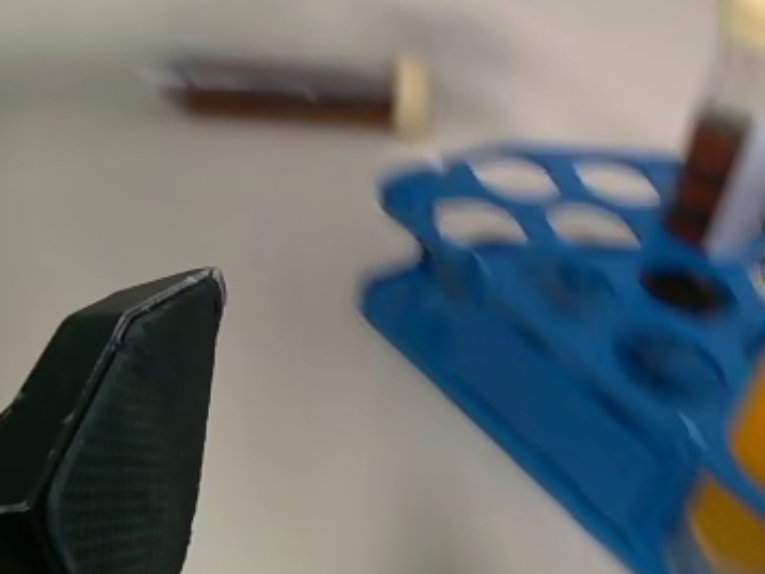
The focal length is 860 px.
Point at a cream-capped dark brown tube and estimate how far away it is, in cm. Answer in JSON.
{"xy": [258, 91], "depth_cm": 34.3}
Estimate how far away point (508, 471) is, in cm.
23.3
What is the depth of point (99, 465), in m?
0.07
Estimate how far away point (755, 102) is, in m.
0.23
